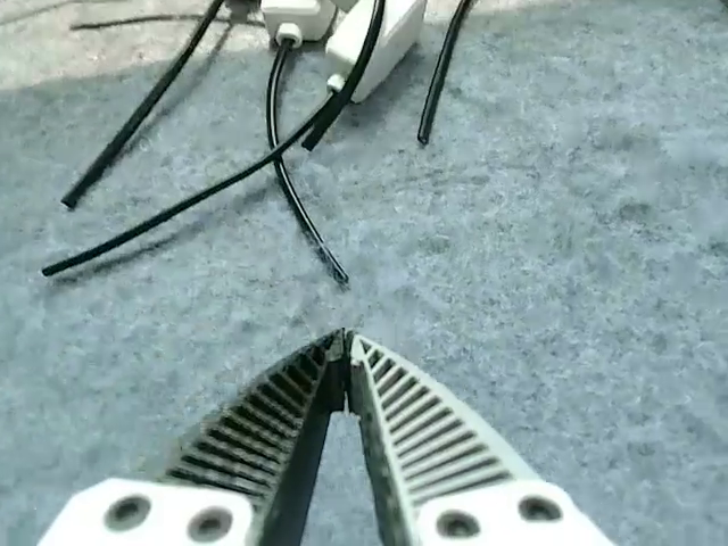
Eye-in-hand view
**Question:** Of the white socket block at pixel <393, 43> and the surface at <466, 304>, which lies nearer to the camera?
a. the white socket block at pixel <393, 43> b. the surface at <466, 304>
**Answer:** b.

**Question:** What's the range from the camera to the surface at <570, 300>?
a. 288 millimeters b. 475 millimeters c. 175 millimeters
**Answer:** c.

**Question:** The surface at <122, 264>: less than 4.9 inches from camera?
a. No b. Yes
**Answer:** a.

